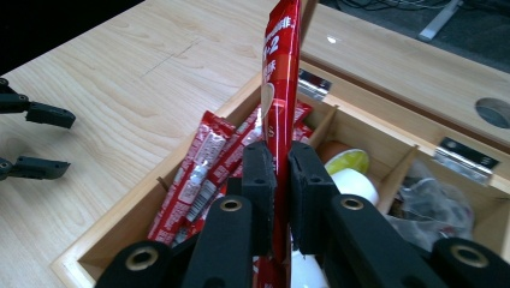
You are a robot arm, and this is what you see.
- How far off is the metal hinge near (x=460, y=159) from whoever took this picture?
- 0.20 m from the camera.
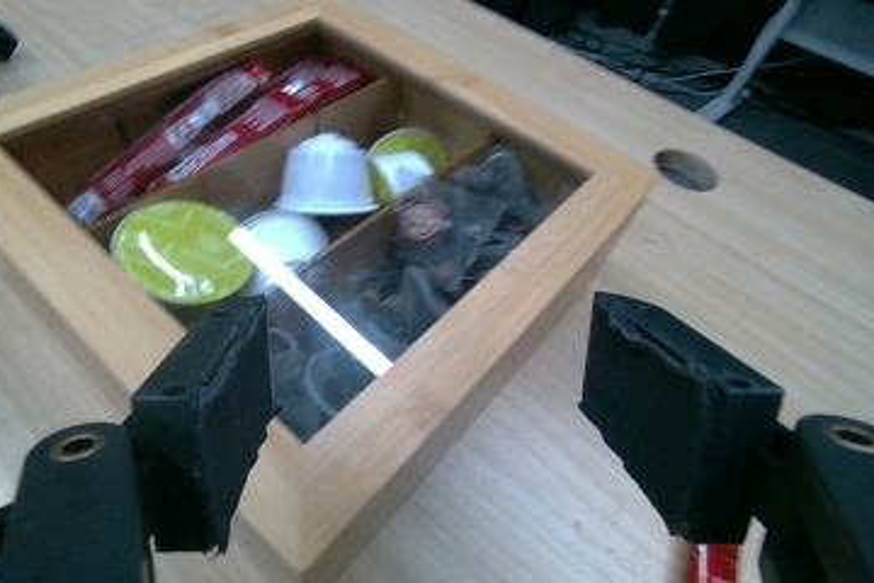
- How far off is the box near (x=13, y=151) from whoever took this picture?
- 0.23 m from the camera.
